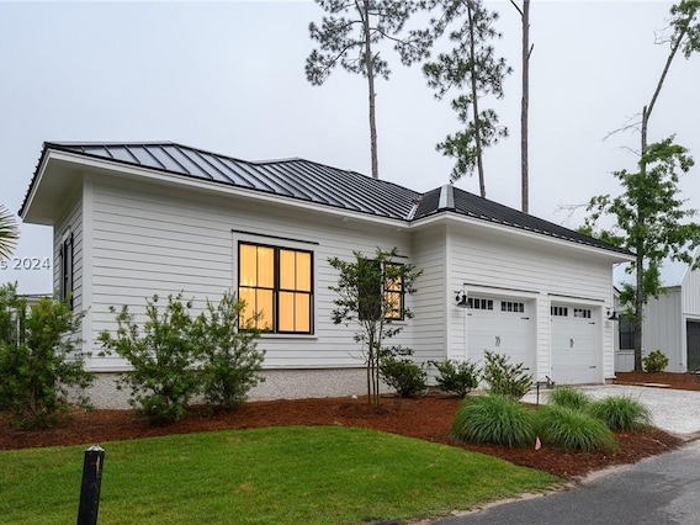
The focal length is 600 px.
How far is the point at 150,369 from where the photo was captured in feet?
27.1

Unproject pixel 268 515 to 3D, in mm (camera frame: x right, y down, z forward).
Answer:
(-685, 2115, 4987)

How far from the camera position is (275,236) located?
11699 millimetres

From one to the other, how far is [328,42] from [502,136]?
8.75m

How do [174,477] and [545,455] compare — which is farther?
[545,455]

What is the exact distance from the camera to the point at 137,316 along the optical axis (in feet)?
32.5

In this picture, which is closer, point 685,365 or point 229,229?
point 229,229

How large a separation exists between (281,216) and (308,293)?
167 centimetres

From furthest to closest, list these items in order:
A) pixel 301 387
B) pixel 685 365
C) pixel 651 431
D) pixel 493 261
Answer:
pixel 685 365, pixel 493 261, pixel 301 387, pixel 651 431

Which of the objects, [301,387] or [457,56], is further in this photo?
[457,56]

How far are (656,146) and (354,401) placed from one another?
16349 mm

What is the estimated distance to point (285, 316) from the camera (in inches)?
463

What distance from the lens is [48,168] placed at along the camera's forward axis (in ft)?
30.9

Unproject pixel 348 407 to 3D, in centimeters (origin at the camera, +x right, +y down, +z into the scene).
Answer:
(-3, 236, 976)

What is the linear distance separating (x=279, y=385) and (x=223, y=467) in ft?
17.2

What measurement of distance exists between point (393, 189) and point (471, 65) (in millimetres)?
12104

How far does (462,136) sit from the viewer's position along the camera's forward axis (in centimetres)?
2666

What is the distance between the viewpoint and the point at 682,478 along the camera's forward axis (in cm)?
713

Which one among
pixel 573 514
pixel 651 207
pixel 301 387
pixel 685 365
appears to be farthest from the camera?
pixel 685 365

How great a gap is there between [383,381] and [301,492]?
6872mm

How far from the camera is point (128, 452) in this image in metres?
6.86

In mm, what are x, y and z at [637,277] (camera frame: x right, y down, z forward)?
(10311, 553, 21688)

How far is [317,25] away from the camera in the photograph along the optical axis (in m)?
26.1
